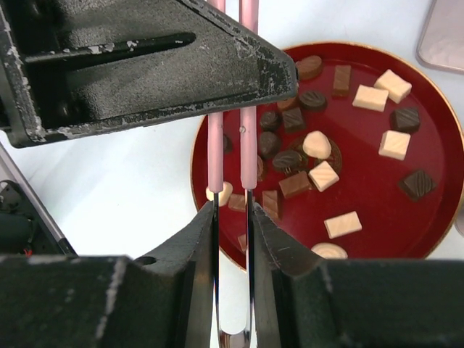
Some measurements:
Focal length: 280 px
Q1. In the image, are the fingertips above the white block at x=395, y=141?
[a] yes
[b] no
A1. [b] no

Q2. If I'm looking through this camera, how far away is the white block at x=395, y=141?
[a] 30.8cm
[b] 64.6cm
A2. [a] 30.8cm

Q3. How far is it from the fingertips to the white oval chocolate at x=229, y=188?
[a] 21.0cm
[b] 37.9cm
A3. [a] 21.0cm

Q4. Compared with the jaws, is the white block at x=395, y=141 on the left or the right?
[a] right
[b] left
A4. [a] right

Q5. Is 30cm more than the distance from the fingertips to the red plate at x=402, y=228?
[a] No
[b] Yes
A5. [b] Yes

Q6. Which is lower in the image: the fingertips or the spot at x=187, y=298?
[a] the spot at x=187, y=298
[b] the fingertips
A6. [a] the spot at x=187, y=298

